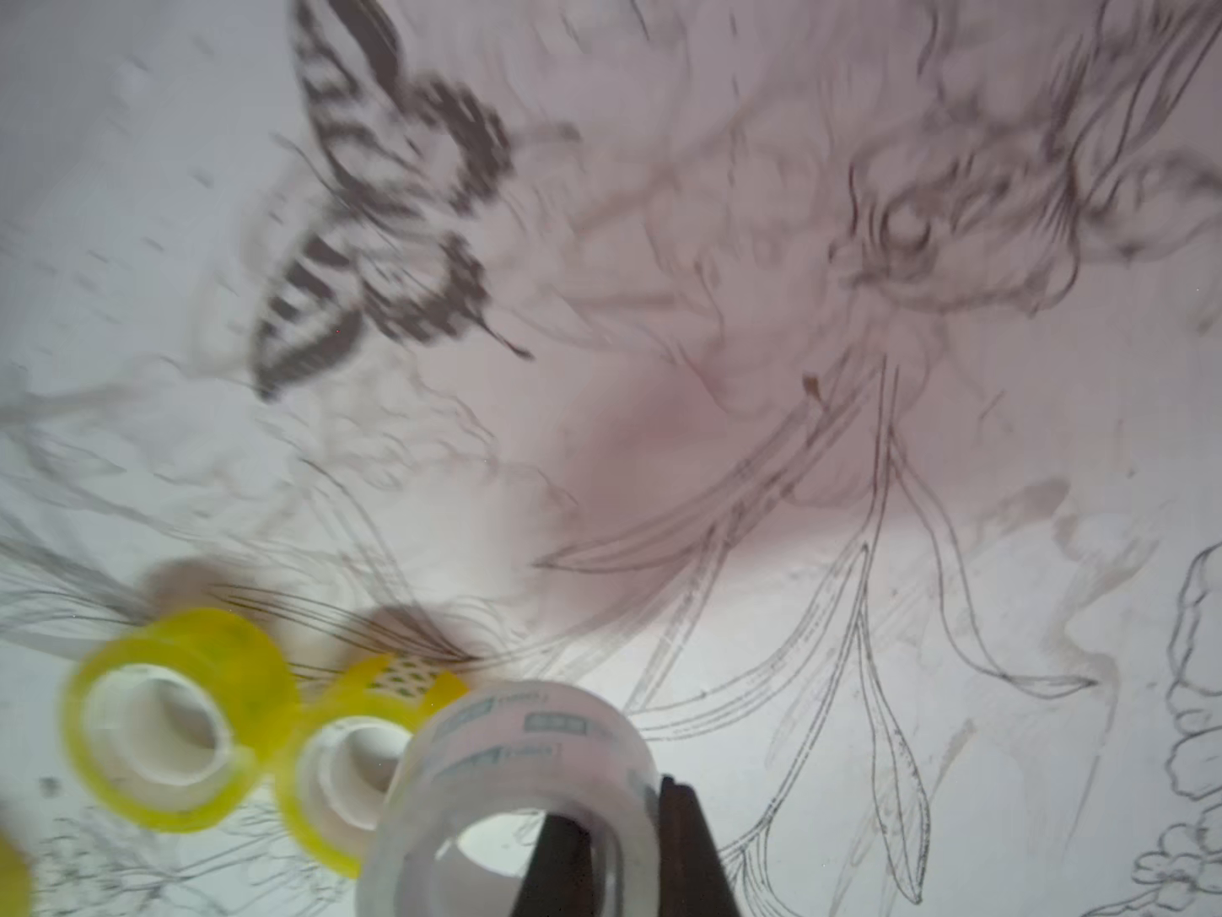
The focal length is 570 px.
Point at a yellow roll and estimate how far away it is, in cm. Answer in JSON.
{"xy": [339, 757], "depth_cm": 14.4}
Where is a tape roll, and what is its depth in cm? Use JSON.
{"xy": [170, 750], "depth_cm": 14.9}
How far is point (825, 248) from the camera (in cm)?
12.5
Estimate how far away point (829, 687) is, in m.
0.144
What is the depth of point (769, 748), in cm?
14.8
